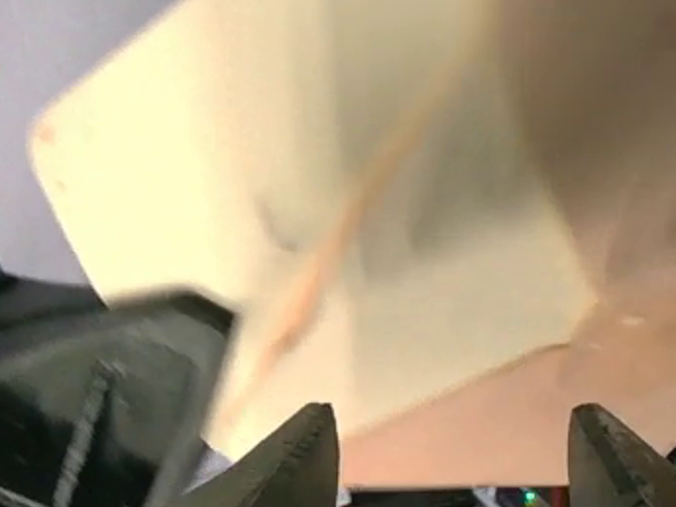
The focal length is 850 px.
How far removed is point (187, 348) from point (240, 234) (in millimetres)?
31

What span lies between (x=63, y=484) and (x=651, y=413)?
147mm

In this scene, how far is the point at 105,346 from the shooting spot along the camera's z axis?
18.6cm

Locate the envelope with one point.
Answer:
(537, 177)

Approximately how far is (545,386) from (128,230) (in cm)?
9.5

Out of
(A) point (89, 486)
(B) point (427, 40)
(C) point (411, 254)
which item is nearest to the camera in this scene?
(B) point (427, 40)

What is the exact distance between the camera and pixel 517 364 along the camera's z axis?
180 mm

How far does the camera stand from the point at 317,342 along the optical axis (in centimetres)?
17.8

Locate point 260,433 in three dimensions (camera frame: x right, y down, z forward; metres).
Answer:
(-0.017, 0.041, 0.196)

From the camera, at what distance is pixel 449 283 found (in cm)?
16.7

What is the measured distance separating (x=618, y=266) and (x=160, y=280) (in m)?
0.09

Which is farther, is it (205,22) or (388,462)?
(388,462)

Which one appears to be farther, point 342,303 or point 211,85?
point 342,303

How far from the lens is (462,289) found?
0.17 m

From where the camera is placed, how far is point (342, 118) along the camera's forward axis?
144mm

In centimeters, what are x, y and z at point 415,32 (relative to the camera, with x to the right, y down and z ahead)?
(1.2, -3.4, 13.2)

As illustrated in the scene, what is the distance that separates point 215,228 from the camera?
16.3 centimetres

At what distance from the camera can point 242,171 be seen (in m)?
0.15
